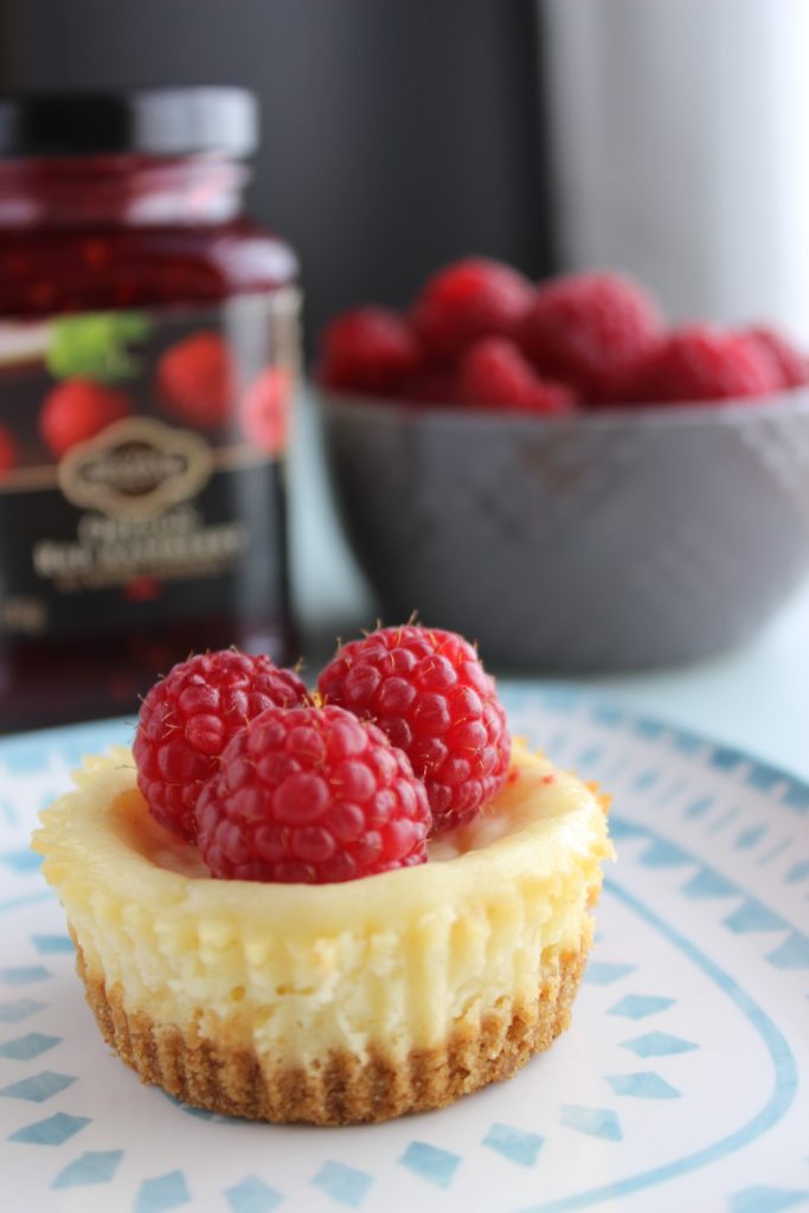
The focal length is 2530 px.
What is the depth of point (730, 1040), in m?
0.284
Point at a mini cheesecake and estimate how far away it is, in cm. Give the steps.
Position in the image: (331, 951)
Opposite edges: (78, 956), (588, 947)
Apparent span = sqrt((588 - 78)**2 + (956 - 947)**2) = 510 px
Real span ~ 5.5 cm
Depth = focal length * real span / apparent span = 2530 * 5.5 / 510 = 27.3 cm
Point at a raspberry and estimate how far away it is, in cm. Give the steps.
Position in the image: (310, 802)
Opposite edges: (197, 807), (424, 797)
Apparent span = sqrt((424 - 197)**2 + (807 - 797)**2) = 227 px
Real span ~ 2.4 cm
Depth = focal length * real span / apparent span = 2530 * 2.4 / 227 = 26.7 cm
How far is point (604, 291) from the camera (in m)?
0.397
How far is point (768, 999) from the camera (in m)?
0.291
